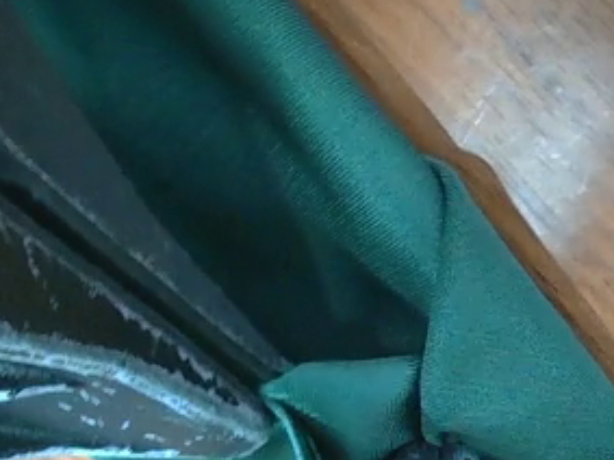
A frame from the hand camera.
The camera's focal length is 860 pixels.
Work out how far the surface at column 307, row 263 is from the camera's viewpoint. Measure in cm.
14.8 cm
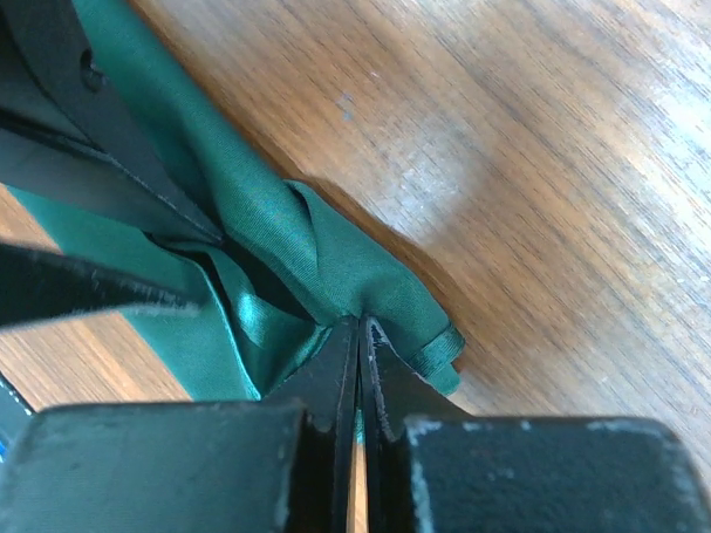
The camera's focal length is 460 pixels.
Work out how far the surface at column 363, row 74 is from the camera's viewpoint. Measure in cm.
13.4 cm
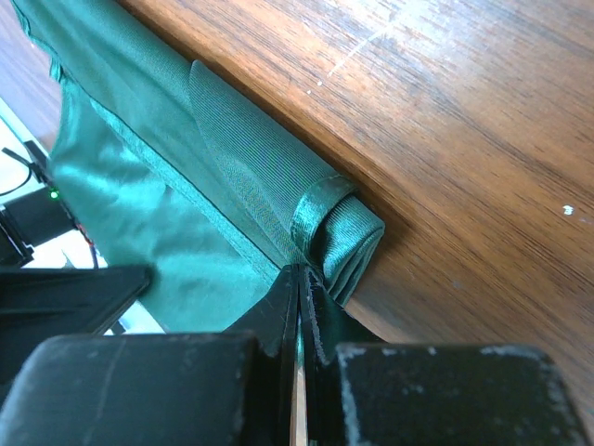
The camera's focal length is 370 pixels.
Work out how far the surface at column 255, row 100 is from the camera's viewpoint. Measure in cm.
12.5 cm
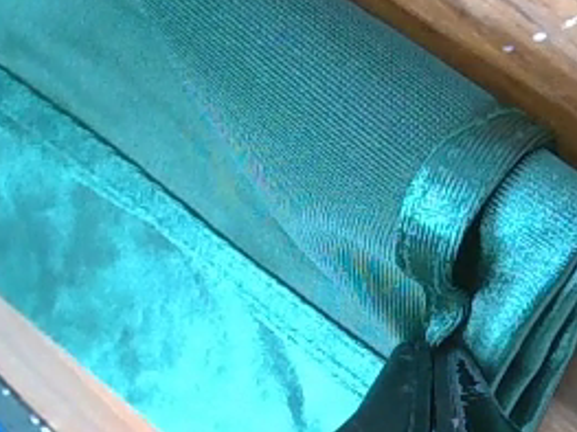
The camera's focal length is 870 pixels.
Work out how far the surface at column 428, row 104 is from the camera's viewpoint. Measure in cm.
11.2 cm
